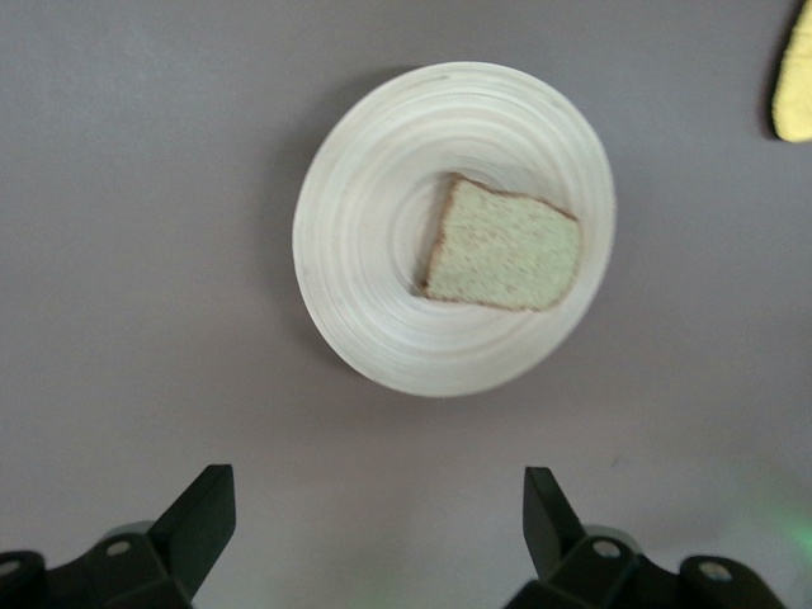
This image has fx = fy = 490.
[INFO] axial distance tip to the bread at pixel (505,253): 31 cm
[INFO] fingertip-to-plate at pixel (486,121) displacement: 8 cm right, 20 cm up, 28 cm forward
[INFO] Own-frame vertical fingertip shift toward the bread at pixel (505,253): up
[INFO] sideways offset of the bread at pixel (505,253) from fingertips: 10 cm right
